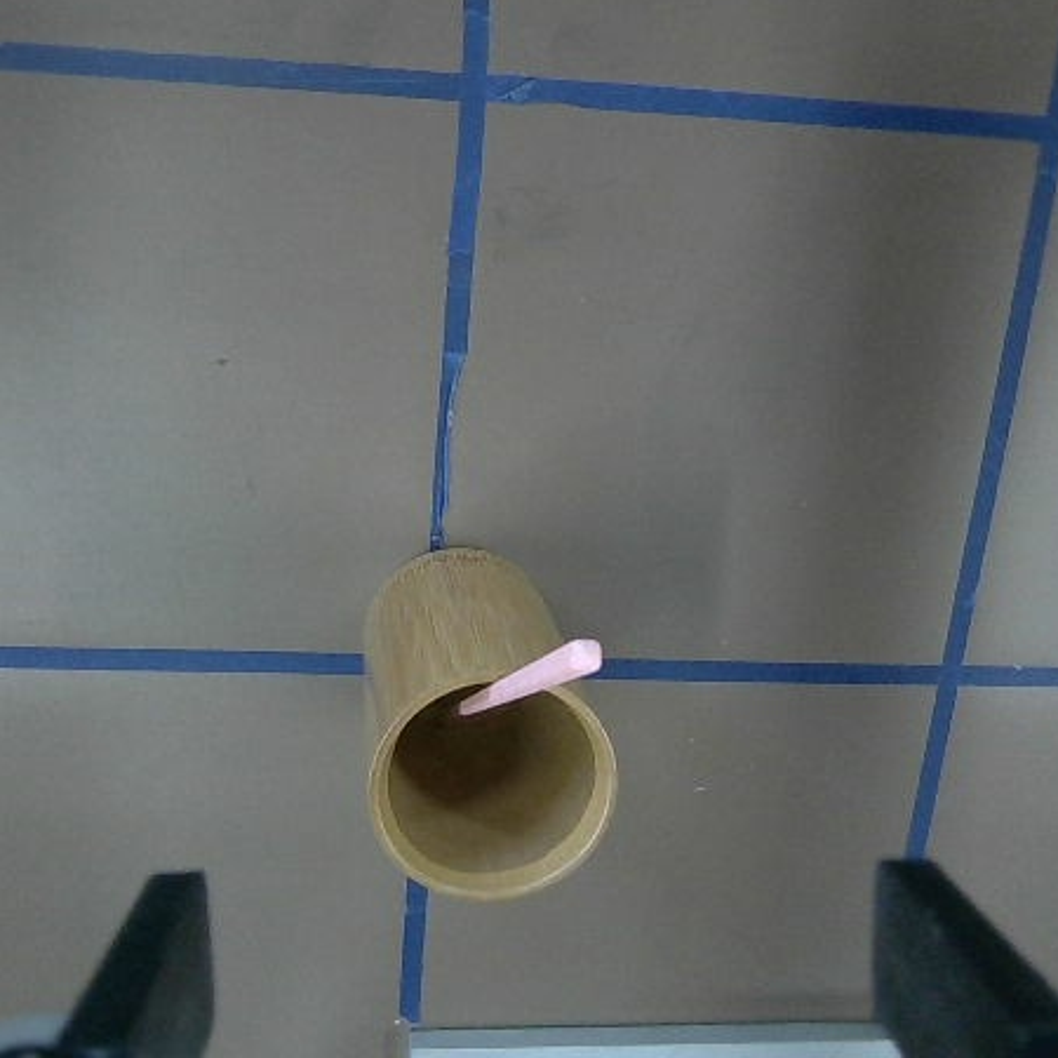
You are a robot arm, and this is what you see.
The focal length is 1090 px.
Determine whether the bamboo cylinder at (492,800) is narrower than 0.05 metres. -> nope
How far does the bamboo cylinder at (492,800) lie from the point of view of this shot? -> Close to 41.2 centimetres.
